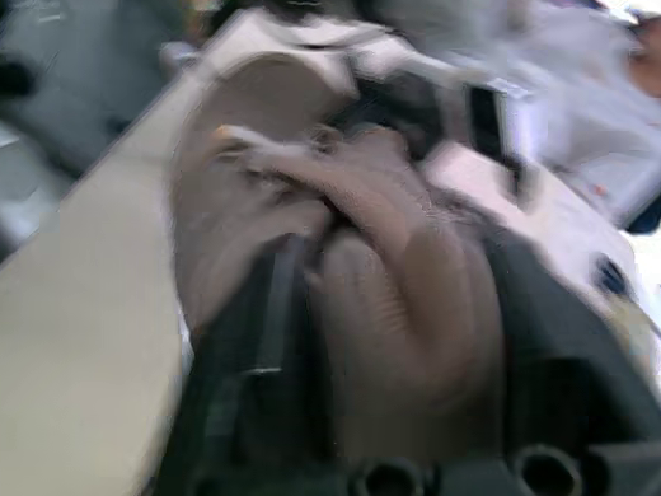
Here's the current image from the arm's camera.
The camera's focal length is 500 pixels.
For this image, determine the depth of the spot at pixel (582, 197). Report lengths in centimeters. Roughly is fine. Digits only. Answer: 97
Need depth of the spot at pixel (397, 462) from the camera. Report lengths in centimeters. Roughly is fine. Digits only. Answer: 5
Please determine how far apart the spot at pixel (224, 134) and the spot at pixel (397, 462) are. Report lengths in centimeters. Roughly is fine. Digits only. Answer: 14
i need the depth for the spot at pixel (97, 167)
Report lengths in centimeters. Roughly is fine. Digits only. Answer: 43
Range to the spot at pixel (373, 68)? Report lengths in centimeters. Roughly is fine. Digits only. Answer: 23
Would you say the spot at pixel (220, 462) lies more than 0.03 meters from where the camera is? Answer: yes
